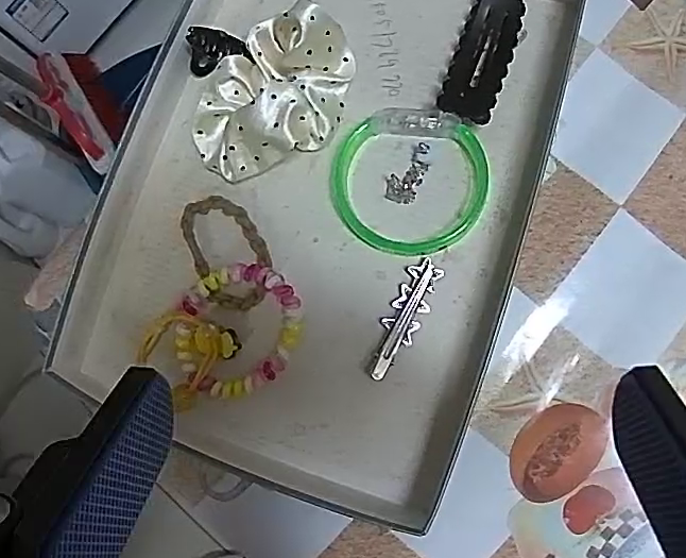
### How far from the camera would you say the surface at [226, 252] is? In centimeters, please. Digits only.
34.4

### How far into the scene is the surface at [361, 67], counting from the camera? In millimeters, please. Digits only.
344

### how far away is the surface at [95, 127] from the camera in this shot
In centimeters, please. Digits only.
84.3

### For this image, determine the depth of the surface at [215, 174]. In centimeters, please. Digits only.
35.3

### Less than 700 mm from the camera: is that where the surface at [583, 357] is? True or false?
True.

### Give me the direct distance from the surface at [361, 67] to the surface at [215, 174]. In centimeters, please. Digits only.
10.0

